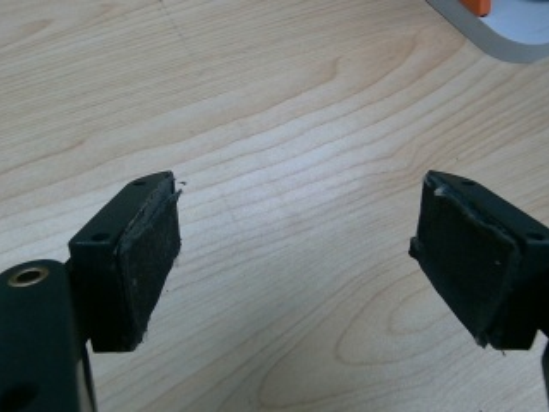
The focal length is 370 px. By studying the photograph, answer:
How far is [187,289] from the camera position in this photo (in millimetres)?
138

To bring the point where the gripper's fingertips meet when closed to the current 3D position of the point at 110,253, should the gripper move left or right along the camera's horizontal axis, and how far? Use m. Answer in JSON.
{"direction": "left", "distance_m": 0.036}

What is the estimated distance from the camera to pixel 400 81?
0.19 m

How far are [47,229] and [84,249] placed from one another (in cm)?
9.6

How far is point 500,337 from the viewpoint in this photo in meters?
0.08

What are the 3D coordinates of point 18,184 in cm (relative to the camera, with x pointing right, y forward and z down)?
(-10.9, 15.7, -0.9)

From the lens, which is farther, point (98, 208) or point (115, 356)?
point (98, 208)

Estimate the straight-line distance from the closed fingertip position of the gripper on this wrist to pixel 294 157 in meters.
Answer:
0.06

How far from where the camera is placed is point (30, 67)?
0.19 m

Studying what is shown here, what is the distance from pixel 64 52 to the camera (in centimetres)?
19.7

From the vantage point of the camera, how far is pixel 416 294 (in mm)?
139

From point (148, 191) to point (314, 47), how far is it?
0.15 m

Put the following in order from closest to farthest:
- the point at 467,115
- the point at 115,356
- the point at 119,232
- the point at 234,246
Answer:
the point at 119,232
the point at 115,356
the point at 234,246
the point at 467,115

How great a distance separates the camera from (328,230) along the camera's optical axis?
15.1 cm

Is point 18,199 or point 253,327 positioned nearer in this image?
point 253,327

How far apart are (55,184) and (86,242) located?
4.21 inches

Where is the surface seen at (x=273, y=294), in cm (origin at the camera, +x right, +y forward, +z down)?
(0.0, 13.8, 3.3)

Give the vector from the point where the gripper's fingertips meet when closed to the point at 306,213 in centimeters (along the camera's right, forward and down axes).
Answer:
(0.8, 4.7, 0.8)

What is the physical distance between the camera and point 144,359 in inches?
4.96

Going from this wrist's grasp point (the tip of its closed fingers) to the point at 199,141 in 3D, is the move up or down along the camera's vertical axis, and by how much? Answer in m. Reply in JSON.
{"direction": "up", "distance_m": 0.025}

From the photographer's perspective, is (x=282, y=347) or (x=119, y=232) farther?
(x=282, y=347)

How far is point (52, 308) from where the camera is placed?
62mm

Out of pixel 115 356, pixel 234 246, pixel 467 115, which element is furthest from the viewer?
pixel 467 115

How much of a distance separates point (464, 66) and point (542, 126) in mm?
51

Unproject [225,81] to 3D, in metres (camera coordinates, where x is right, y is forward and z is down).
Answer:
(-0.025, 0.190, -0.063)

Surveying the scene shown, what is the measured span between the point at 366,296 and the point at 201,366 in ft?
0.21

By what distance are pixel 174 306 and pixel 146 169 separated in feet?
0.21
